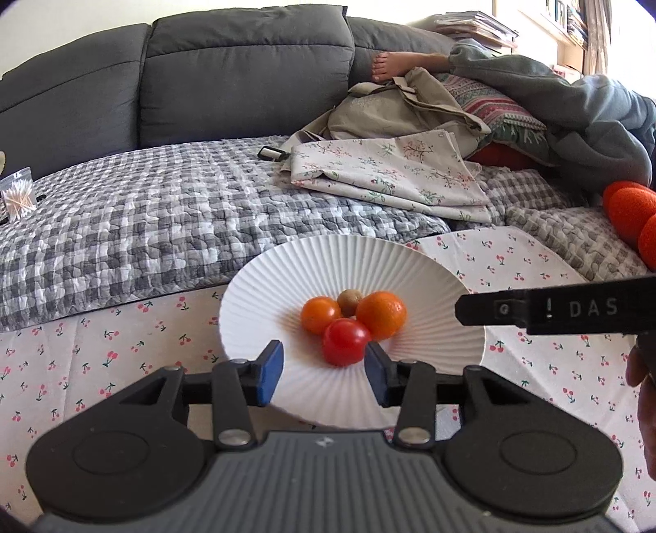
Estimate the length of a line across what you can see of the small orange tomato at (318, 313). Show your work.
Real span ≈ 3.4 cm
Opposite edges: (303, 327), (333, 300)
Apparent span = √((333 − 303)² + (327 − 300)²) = 40 px
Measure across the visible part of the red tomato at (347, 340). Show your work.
Real span ≈ 3.6 cm
Opposite edges: (347, 318), (347, 365)
Apparent span = 365 − 318 = 47 px
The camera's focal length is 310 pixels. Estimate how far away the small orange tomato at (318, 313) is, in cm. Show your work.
Distance = focal length × real span / apparent span = 310 × 3.4 / 40 = 26.4 cm
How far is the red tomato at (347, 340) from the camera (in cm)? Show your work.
Distance = focal length × real span / apparent span = 310 × 3.6 / 47 = 23.7 cm
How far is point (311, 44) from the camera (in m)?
0.671
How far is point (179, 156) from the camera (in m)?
0.561
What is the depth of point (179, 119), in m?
0.631
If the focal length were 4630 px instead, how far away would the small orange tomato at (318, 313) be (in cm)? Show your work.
Distance = focal length × real span / apparent span = 4630 × 3.4 / 40 = 393.6 cm
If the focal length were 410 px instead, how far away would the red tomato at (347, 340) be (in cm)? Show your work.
Distance = focal length × real span / apparent span = 410 × 3.6 / 47 = 31.4 cm
